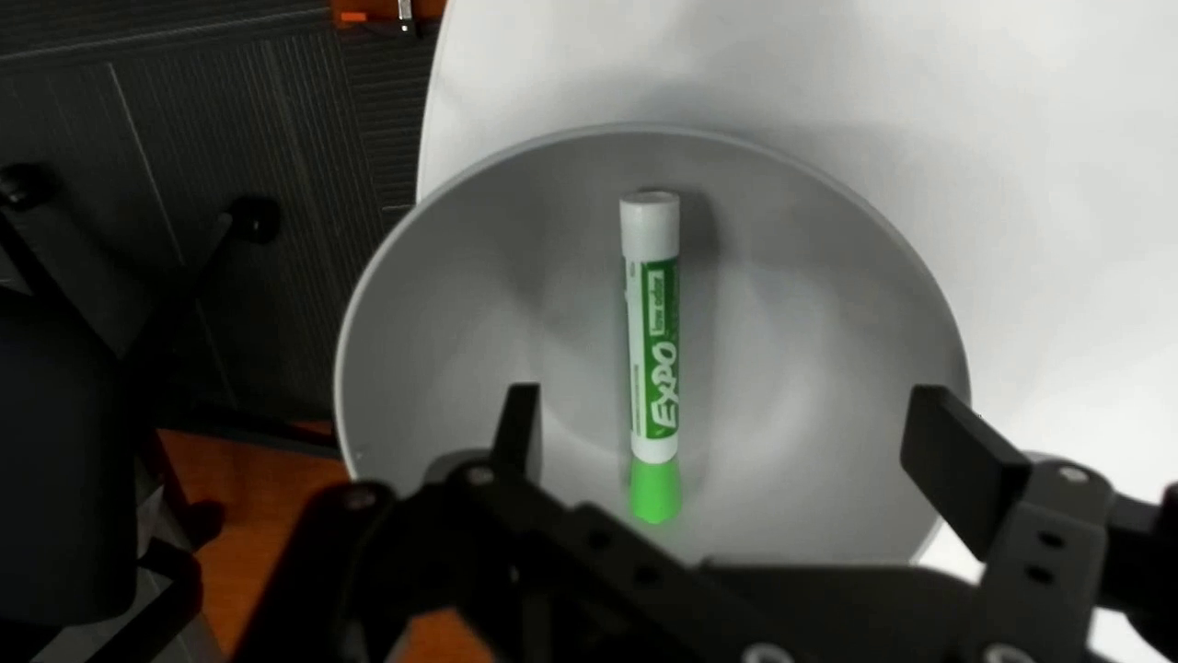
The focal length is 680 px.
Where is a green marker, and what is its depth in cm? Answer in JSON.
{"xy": [654, 358], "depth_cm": 21.6}
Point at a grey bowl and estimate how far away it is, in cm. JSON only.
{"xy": [810, 323], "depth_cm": 22.6}
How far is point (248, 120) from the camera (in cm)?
97.2
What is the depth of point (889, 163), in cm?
21.1
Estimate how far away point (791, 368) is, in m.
0.236
